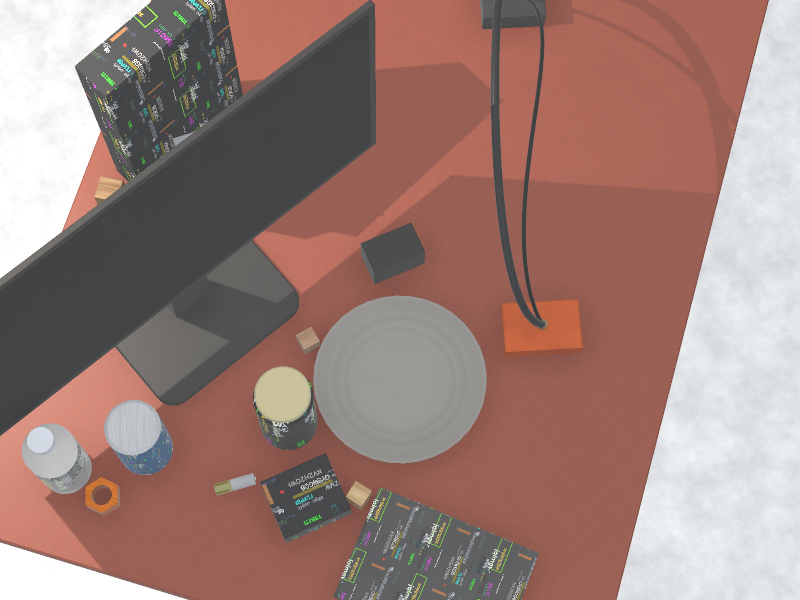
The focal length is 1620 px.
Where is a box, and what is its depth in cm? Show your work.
Pixel: (160, 79)
Endpoints: (98, 123), (228, 25)
Size in the image = √((228 − 98)² + (123 − 25)²) = 163 px
True size ≈ 19.4 cm
Depth = focal length × true size ÷ size in the image = 1620 × 19.4 ÷ 163 = 192.8 cm
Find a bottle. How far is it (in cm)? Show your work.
Pixel: (56, 458)
Endpoints: (38, 477), (75, 439)
Size in the image = √((75 − 38)² + (477 − 439)²) = 53 px
True size ≈ 6.0 cm
Depth = focal length × true size ÷ size in the image = 1620 × 6.0 ÷ 53 = 183.4 cm
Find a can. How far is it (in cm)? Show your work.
Pixel: (138, 437)
Endpoints: (115, 452), (161, 422)
Size in the image = √((161 − 115)² + (452 − 422)²) = 55 px
True size ≈ 6.3 cm
Depth = focal length × true size ÷ size in the image = 1620 × 6.3 ÷ 55 = 185.6 cm
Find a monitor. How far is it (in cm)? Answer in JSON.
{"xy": [190, 237], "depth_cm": 182.1}
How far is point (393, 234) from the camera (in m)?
2.033
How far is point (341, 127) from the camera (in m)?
1.882
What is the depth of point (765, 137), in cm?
307.1
